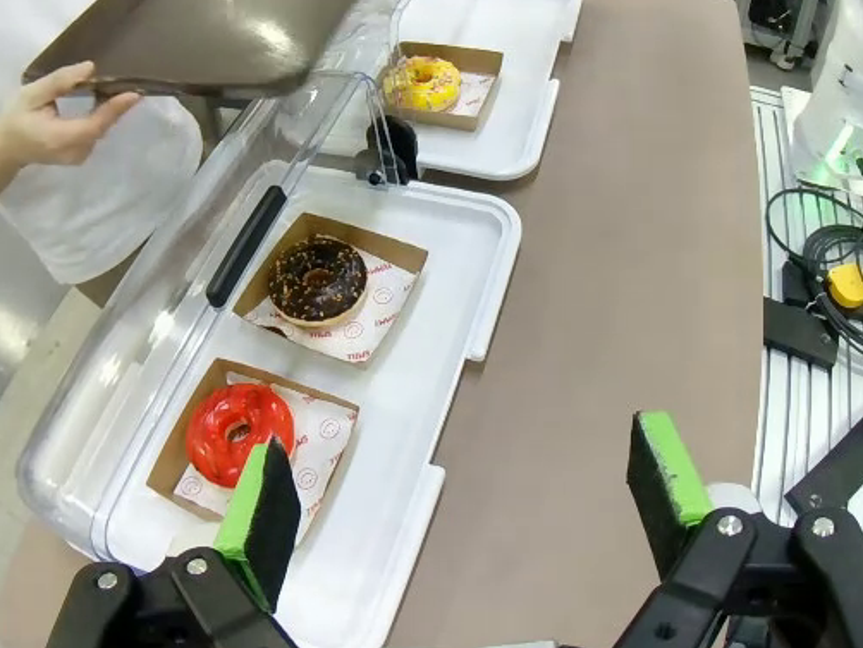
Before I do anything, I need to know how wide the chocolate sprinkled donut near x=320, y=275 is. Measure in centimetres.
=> Around 9.1 centimetres, I'd say.
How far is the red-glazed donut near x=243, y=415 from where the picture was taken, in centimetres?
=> I'd say 48.6 centimetres.
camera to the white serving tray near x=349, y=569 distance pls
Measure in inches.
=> Maybe 16.9 inches.
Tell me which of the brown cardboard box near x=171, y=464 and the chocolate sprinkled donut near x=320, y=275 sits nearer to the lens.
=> It's the brown cardboard box.
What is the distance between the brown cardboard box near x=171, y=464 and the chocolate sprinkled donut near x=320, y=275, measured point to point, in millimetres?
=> Roughly 217 millimetres in a straight line.
